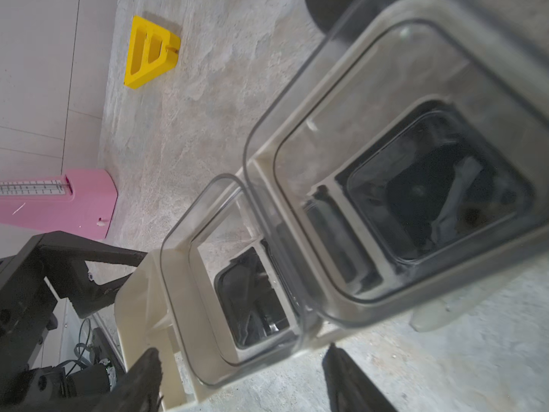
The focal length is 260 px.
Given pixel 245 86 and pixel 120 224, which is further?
pixel 120 224

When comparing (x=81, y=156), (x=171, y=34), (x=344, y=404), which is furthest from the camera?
(x=81, y=156)

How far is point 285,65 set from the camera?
237mm

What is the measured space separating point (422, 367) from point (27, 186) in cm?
54.8

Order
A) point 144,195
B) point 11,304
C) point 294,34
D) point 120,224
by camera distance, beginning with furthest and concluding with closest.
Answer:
point 120,224 > point 144,195 > point 294,34 > point 11,304

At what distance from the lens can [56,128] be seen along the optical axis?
0.50m

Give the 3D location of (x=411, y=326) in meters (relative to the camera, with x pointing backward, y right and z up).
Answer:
(-0.175, 0.087, -0.072)

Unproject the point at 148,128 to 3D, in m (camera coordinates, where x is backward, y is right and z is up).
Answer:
(-0.386, -0.201, 0.114)

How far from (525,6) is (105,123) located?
1.930ft

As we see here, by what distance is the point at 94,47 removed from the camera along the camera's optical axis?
1.645 feet

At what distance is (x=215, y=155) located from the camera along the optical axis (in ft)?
0.95

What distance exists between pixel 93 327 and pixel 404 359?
1.898 ft

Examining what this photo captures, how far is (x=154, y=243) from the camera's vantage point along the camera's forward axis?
0.36 m

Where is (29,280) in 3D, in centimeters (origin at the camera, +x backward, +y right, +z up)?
(-15.5, -16.9, -4.7)

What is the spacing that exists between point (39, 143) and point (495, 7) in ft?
2.27

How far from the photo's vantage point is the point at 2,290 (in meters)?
0.13

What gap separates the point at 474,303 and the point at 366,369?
0.262ft

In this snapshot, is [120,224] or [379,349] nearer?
[379,349]

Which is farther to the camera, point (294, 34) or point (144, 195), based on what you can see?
point (144, 195)

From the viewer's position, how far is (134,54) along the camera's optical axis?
0.39 metres

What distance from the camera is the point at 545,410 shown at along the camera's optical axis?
142mm

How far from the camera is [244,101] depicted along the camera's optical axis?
0.27 meters

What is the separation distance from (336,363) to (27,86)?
0.67 metres
